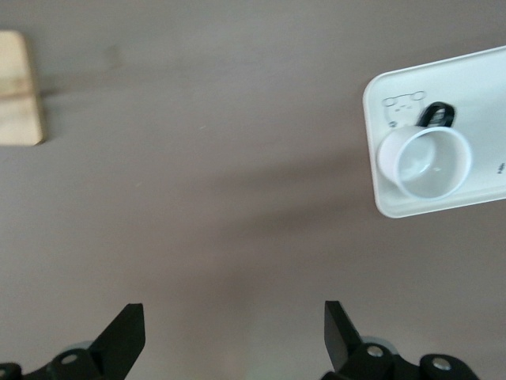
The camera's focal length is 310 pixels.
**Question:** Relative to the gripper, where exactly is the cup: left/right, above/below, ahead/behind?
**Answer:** Travel 269 mm right, 90 mm up and 310 mm forward.

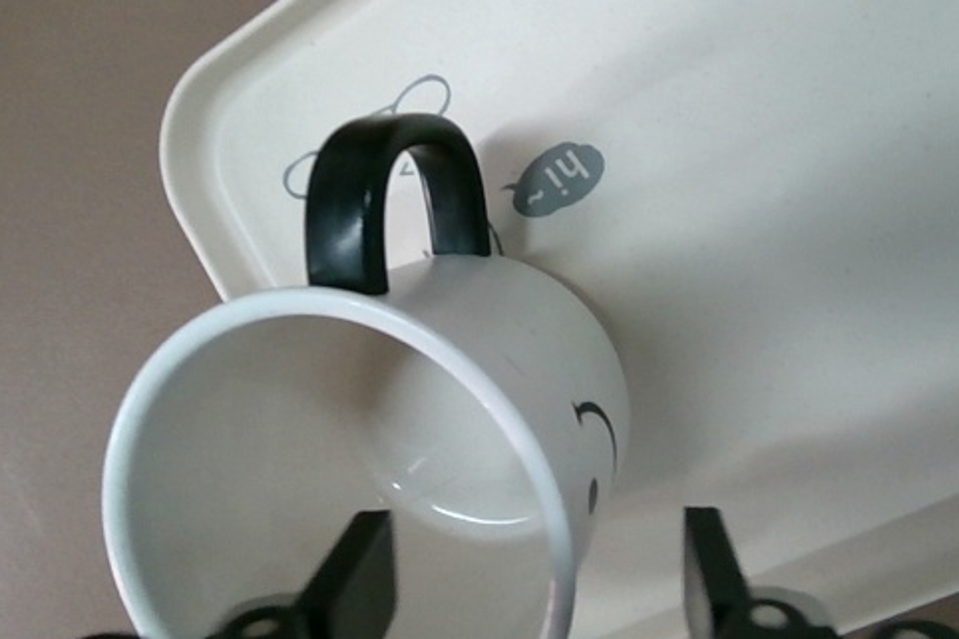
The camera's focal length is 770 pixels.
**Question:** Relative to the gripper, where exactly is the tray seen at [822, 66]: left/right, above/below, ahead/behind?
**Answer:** Travel 69 mm right, 106 mm up and 36 mm forward.

